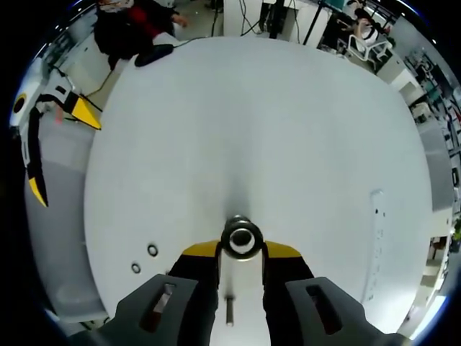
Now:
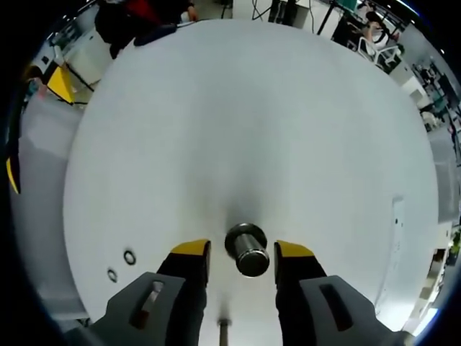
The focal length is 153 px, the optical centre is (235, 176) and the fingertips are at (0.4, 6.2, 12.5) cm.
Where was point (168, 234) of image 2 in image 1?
[183, 230]
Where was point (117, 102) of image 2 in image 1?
[126, 121]
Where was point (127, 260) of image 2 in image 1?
[150, 253]
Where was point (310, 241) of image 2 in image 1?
[293, 234]
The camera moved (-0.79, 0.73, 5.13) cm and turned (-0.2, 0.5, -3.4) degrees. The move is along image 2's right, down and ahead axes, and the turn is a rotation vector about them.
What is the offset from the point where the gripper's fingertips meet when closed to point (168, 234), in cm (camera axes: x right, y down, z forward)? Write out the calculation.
Match in image 1: (183, 230)
Lens distortion: too large to triangulate
Depth by eye ≈ 13.5 cm
Right of the camera ≈ -6.7 cm
Down from the camera ≈ 5.8 cm
Offset = (right, down, depth) - fingertips = (-6.7, 5.8, 13.5) - (0.4, 6.2, 12.5) = (-7.1, -0.4, 1.0) cm
Between the fingers? no
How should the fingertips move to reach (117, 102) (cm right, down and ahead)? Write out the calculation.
Match in image 1: (126, 121)
Lens distortion: too large to triangulate
Depth by eye ≈ 16.6 cm
Right of the camera ≈ -18.6 cm
Down from the camera ≈ -11.7 cm
Offset = (right, down, depth) - fingertips = (-18.6, -11.7, 16.6) - (0.4, 6.2, 12.5) = (-19.0, -17.9, 4.1) cm
Between the fingers? no
